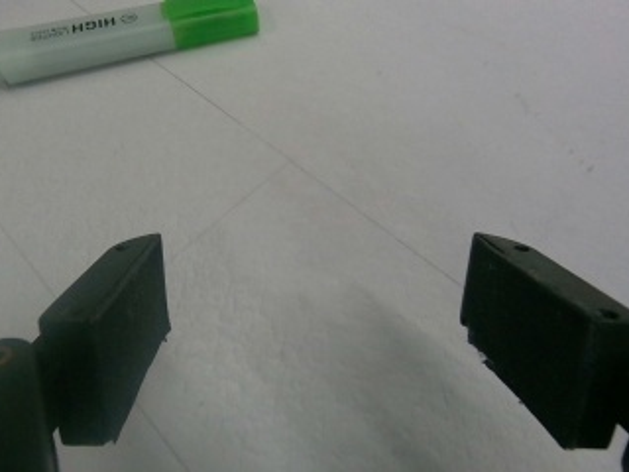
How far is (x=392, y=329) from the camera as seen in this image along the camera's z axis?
13.3 centimetres

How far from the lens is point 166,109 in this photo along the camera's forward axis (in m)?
0.17

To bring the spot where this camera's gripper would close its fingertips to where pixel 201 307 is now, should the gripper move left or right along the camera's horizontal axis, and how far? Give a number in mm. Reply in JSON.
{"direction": "left", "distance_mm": 35}

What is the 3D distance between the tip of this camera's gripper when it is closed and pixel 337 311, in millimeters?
29

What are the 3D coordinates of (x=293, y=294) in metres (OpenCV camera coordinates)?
(-0.007, 0.019, 0.137)

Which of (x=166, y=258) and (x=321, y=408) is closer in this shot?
(x=321, y=408)

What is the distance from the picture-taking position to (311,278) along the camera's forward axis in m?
0.14

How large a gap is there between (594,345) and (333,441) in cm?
7.3

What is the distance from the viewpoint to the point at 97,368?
0.207ft

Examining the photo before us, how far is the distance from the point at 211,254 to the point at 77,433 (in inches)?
3.22

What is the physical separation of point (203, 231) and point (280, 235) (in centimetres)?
2.7

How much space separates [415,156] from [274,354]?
0.299 ft

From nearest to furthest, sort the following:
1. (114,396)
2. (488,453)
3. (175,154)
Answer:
1. (114,396)
2. (488,453)
3. (175,154)

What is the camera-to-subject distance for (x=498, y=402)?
12.4cm

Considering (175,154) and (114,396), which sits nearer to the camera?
(114,396)

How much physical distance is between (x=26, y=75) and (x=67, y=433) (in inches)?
6.78

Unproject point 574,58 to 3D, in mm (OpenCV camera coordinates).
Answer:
(113, -78, 195)

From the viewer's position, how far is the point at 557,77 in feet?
0.62

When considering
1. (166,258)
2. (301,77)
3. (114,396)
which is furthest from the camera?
(301,77)

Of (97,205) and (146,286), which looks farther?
(97,205)

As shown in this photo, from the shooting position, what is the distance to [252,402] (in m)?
0.12

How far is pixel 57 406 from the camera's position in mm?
64

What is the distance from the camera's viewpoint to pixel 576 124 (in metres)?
0.18

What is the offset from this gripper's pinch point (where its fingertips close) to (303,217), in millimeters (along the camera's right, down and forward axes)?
(-3, -13, 38)

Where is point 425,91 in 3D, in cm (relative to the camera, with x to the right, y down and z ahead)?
(4.6, -6.0, 18.3)

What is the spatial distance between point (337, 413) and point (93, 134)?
0.14 m

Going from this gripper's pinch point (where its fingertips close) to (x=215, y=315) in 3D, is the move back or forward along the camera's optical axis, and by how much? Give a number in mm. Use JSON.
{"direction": "forward", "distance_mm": 20}
